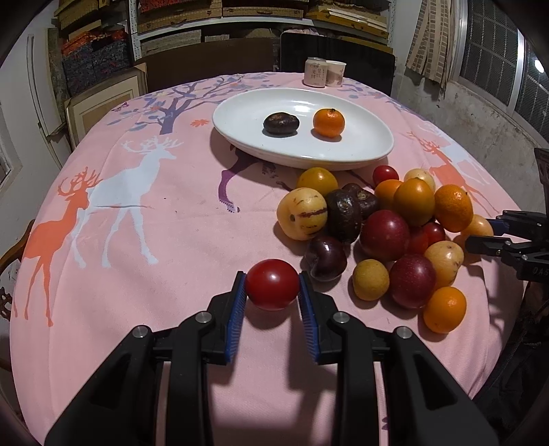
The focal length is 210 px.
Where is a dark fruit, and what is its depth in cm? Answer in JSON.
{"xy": [281, 123], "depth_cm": 25.2}
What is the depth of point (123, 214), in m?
0.177
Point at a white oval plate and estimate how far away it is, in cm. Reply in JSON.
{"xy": [364, 144], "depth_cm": 26.7}
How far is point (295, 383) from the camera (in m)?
0.098
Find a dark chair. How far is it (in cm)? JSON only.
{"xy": [343, 54], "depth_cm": 116.4}
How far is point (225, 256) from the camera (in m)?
0.158
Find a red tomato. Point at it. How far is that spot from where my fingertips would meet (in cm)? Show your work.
Where the fingertips would meet: pixel (271, 281), depth ≈ 13.1 cm
Red tomato: pixel (272, 283), depth ≈ 10.5 cm
Ahead = object depth − fingertip depth = 10.5 − 13.1 = -2.6 cm
Right of the fingertips ≈ 0.1 cm
Down from the fingertips ≈ -0.5 cm
Total distance = √(ahead² + right² + down²) = √((-2.6)² + 0.1² + (-0.5)²) = 2.6 cm
